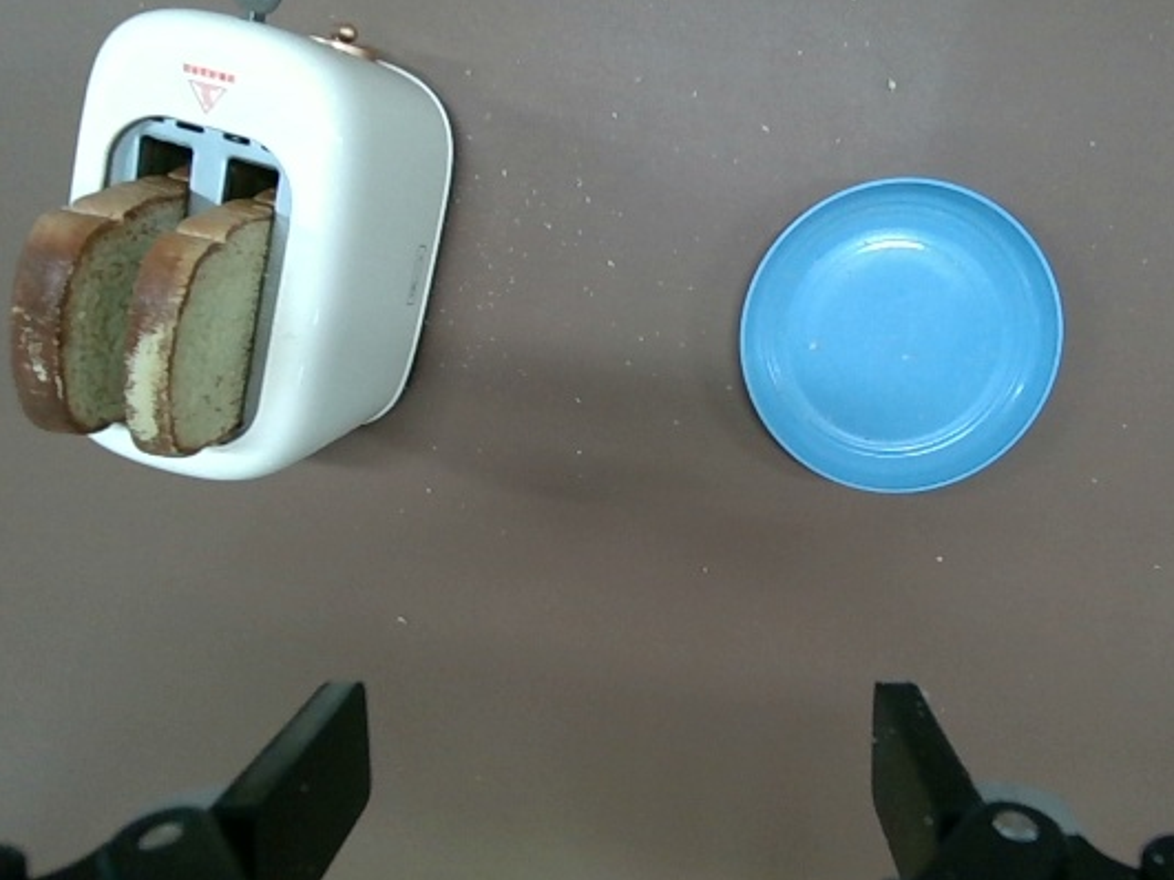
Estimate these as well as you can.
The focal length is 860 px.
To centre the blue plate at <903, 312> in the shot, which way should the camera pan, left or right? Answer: right
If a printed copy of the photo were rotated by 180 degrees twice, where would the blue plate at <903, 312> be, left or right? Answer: right
